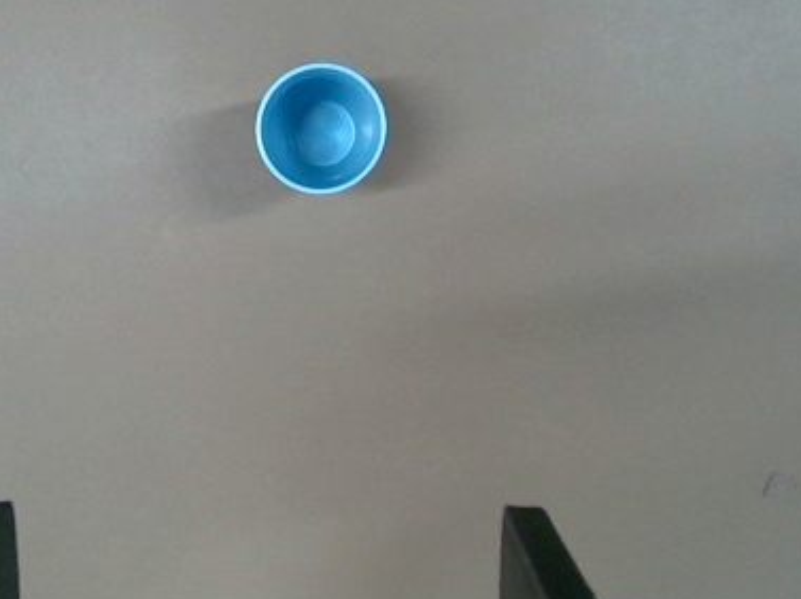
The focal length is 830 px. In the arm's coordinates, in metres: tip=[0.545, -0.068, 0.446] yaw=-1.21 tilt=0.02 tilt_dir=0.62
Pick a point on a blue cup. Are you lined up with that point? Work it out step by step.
Blue cup: at (321, 128)
Spot straight below the gripper: (301, 289)
Offset right in the image: about 0.018 m
Offset up in the image: about 0.117 m
Image right, in the arm's axes = (cos(yaw), sin(yaw)) = (cos(-1.21), sin(-1.21)) = (0.353, -0.936)
Image up, in the arm's axes = (-sin(yaw), cos(yaw)) = (0.936, 0.353)
Move = offset right * image right + offset up * image up = 0.018 * (0.353, -0.936) + 0.117 * (0.936, 0.353) = (0.116, 0.024) m
Target = tip + move = (0.545, -0.068) + (0.116, 0.024) = (0.661, -0.044) m
Length of the move = sqrt(0.116^2 + 0.024^2) = 0.118 m
Lined up (within 0.02 m)? 0.118 >= 0.02, so no
